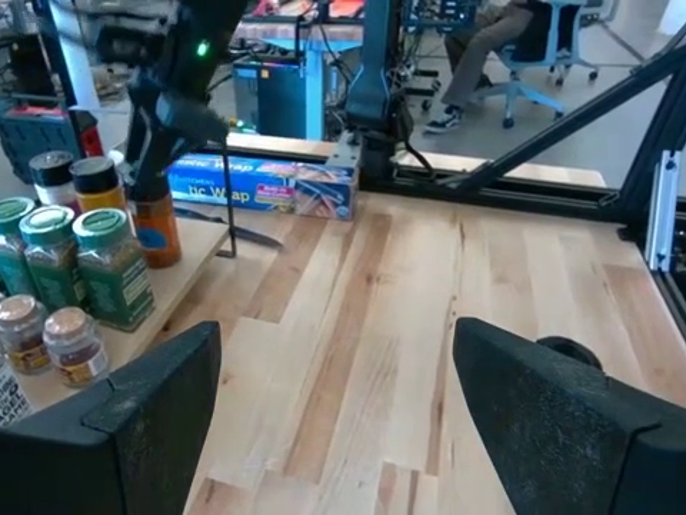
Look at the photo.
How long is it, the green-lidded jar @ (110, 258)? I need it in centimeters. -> approximately 11.3 centimeters
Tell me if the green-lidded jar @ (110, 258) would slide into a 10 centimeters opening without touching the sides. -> yes
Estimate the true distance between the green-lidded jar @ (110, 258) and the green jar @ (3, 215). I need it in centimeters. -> approximately 10.8 centimeters
